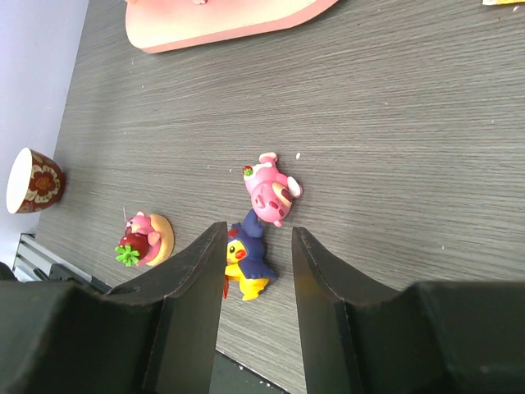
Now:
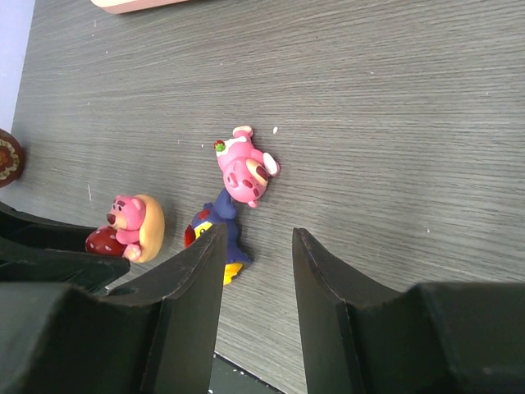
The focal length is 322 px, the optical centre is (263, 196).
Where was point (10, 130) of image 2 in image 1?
[52, 157]
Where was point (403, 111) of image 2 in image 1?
[415, 137]
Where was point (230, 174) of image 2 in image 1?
[258, 196]
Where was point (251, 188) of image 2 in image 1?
[277, 209]
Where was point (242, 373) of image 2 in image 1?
[268, 384]
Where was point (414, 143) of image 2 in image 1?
[427, 166]
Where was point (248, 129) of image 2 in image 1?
[273, 155]
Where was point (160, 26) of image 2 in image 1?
[192, 63]
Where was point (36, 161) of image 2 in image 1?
[75, 185]
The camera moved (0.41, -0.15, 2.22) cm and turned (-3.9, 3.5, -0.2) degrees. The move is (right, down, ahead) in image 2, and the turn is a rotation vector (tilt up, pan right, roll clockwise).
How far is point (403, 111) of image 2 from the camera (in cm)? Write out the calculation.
Match in image 1: (415, 137)
Lens distortion: small
Corrected for the turn = (415, 137) rotated by (3.9, -3.5, 0.2) degrees = (394, 116)
Parallax in x = 394 - 403 = -9 px, too small to triangulate
Depth: about 20.4 cm
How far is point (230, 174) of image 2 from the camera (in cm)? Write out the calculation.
Match in image 1: (258, 196)
Lens distortion: small
Corrected for the turn = (258, 196) rotated by (3.9, -3.5, 0.2) degrees = (238, 174)
Parallax in x = 238 - 230 = 8 px, too small to triangulate
Depth: about 23.3 cm
